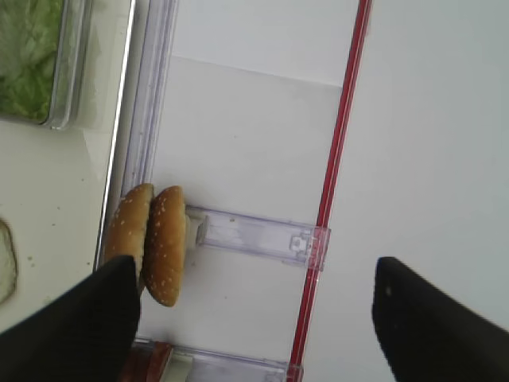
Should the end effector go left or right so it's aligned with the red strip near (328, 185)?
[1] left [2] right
2

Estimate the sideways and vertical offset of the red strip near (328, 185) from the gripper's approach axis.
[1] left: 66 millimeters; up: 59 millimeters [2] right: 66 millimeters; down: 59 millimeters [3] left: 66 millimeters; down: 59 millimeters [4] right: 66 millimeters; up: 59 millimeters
2

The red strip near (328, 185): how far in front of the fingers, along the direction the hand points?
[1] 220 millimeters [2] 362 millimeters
1

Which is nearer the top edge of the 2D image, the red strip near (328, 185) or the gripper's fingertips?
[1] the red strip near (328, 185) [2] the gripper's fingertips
1

